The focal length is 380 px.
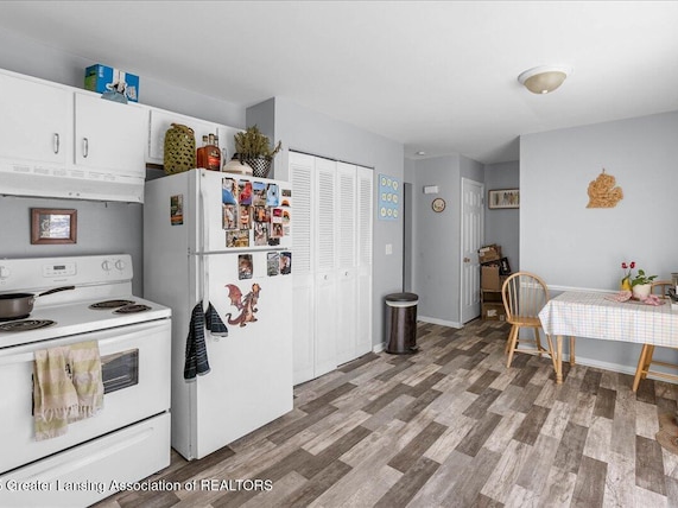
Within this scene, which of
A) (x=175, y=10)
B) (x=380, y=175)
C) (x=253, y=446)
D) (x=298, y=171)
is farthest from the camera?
(x=380, y=175)

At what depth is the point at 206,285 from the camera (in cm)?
226

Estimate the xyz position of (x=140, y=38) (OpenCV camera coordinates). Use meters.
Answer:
(-1.18, -1.29, 2.28)

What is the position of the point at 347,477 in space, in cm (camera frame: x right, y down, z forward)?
(5, 126, 212)

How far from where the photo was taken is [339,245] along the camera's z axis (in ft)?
12.4

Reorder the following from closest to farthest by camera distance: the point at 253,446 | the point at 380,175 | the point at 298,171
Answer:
the point at 253,446 < the point at 298,171 < the point at 380,175

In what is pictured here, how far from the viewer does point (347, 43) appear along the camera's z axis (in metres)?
2.27

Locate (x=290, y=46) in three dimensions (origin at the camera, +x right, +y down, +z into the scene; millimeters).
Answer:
(-299, -1284, 2338)

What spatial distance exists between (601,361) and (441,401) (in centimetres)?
198

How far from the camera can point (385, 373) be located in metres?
3.67

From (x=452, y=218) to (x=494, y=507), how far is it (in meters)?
3.98

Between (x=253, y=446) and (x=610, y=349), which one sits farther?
(x=610, y=349)

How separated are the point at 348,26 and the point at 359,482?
254 centimetres

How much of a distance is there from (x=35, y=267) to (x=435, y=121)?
347 centimetres

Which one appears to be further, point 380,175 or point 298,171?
point 380,175

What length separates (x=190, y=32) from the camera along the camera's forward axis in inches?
86.8

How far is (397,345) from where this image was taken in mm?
4231

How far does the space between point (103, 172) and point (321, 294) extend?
2.00 meters

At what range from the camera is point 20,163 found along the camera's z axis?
205cm

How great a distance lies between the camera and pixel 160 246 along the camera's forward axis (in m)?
2.55

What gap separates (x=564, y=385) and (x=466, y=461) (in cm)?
167

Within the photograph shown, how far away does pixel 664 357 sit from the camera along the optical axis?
11.4 ft
